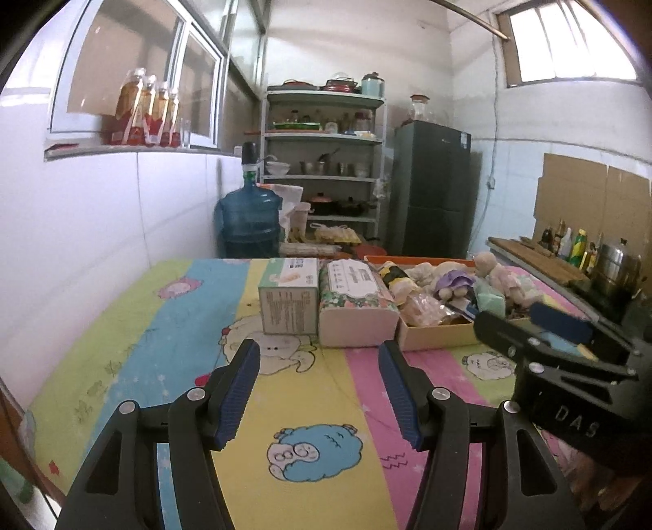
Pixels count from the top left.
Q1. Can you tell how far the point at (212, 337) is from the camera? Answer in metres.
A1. Its depth is about 0.277 metres.

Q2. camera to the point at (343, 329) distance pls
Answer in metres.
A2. That's 0.261 metres.

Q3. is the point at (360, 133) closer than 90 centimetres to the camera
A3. no

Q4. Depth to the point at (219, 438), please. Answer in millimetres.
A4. I'd say 61 millimetres.

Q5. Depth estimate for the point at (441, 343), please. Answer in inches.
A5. 10.4 inches, roughly.

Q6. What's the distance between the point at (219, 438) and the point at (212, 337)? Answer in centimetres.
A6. approx 23.9 centimetres

